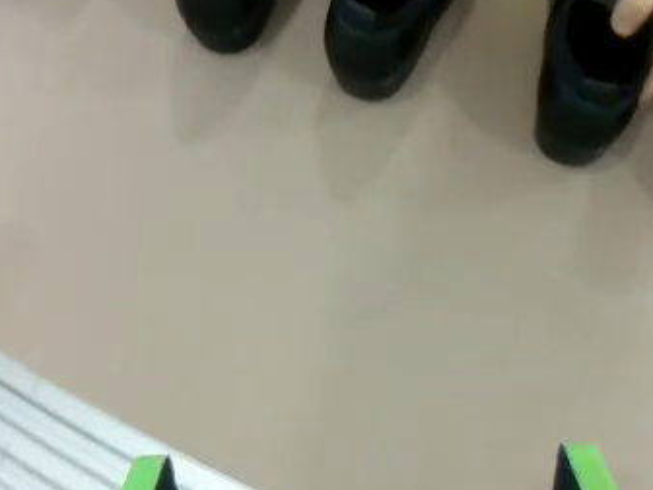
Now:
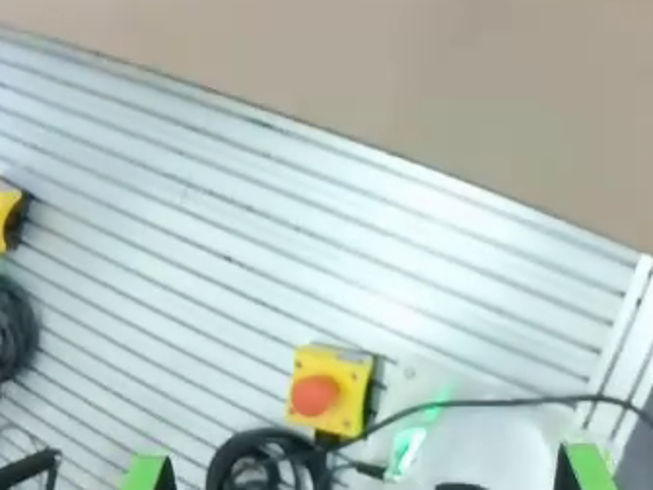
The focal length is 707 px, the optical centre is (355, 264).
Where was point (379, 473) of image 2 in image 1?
out of view
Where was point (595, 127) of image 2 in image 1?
[462, 468]
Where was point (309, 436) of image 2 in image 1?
out of view
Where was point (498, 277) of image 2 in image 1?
out of view
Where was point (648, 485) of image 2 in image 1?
out of view
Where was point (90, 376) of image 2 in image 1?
out of view
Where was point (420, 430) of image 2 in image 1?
out of view
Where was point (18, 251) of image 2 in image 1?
out of view
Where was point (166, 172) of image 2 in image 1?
out of view
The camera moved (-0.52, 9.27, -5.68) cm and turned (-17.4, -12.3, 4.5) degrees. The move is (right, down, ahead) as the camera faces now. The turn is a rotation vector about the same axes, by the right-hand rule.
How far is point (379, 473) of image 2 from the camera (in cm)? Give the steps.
In image 1: out of view, so can't triangulate
Estimated depth: about 66.8 cm
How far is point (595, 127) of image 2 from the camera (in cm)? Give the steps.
In image 1: (462, 468)
Lens distortion: too large to triangulate
Estimated depth: about 51.7 cm
